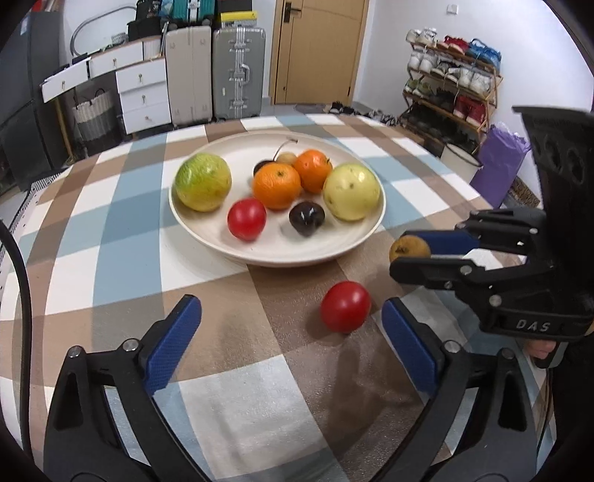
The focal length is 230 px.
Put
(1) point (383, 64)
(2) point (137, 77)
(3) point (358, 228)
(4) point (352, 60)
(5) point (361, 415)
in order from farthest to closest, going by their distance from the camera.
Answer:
(4) point (352, 60), (1) point (383, 64), (2) point (137, 77), (3) point (358, 228), (5) point (361, 415)

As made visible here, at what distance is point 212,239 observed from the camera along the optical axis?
0.550 ft

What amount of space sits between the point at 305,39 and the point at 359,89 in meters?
0.837

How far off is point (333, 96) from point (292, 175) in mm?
2404

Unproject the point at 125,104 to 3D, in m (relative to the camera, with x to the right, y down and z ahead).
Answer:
(-1.100, -0.855, 1.043)

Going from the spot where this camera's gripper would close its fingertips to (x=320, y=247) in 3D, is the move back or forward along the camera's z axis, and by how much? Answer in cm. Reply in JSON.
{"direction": "forward", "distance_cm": 4.8}

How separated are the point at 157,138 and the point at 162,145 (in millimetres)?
41

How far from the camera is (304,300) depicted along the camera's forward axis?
149 millimetres

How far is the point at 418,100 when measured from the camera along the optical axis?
47.50 inches

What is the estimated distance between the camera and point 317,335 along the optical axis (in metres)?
0.132

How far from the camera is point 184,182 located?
158 millimetres

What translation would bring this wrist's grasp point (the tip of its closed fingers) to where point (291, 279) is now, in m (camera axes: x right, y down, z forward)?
(0.001, -0.001, 0.029)

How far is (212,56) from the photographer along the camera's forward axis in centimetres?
109.4

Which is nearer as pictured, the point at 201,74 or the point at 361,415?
the point at 361,415

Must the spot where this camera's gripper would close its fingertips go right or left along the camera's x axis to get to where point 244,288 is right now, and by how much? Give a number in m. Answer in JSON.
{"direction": "left", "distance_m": 0.031}

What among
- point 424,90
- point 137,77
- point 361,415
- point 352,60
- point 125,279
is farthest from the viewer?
point 352,60

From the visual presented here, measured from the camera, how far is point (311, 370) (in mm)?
116

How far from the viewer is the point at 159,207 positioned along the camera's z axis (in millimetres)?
199

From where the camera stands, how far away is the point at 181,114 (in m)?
1.299

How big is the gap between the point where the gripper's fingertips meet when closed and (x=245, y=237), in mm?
55

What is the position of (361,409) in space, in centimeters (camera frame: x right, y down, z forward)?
(4.2, 10.3, 9.8)

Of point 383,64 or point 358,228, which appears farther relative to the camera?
point 383,64

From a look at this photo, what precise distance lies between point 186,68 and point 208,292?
154.9cm

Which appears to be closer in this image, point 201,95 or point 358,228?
point 358,228

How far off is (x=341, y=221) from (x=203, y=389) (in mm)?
169

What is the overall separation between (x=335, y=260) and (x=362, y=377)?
9.1cm

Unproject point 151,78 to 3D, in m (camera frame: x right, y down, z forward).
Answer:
(-0.890, -0.984, 1.006)
